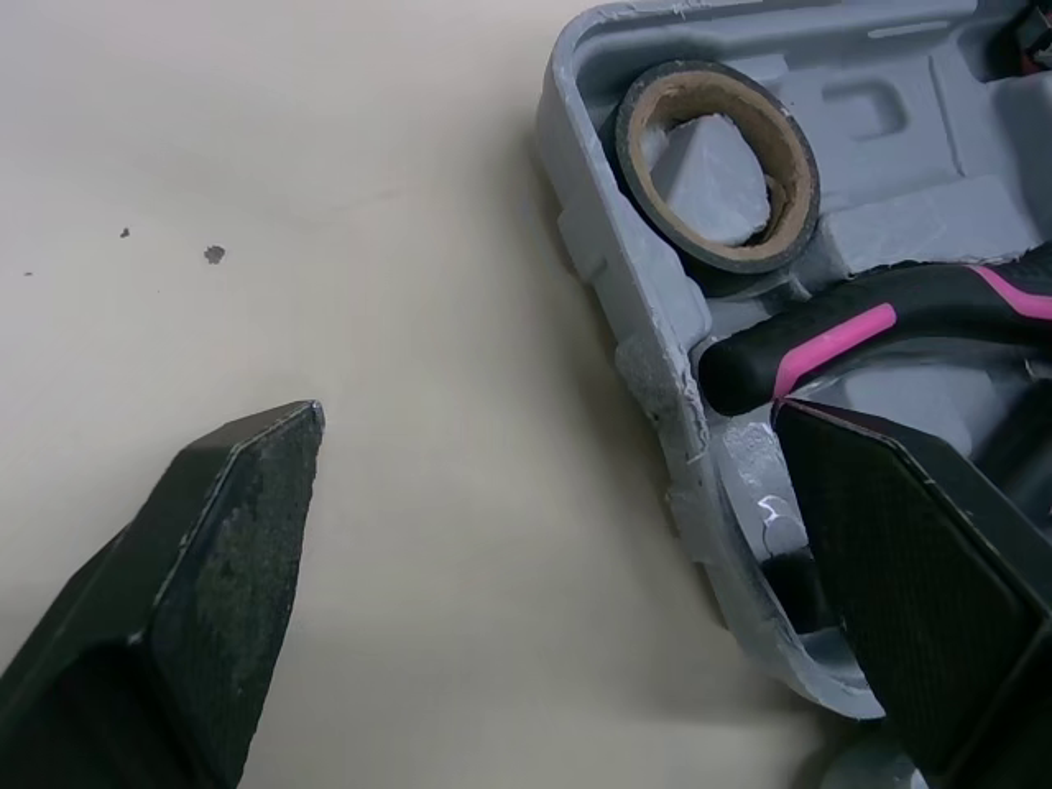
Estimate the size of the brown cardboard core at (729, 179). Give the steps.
Actual size ≈ 3.6 cm
Endpoints: (676, 74), (768, 257)
Apparent size = √((768 - 676)² + (257 - 74)²) = 205 px
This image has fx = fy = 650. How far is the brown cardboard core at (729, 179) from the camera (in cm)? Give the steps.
Depth = focal length × actual size / apparent size = 650 × 3.6 / 205 = 11.4 cm
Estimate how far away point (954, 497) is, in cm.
6.4
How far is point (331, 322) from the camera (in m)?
0.102
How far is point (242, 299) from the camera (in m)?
0.100
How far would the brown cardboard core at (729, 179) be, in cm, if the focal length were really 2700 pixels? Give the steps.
Depth = focal length × actual size / apparent size = 2700 × 3.6 / 205 = 47.4 cm
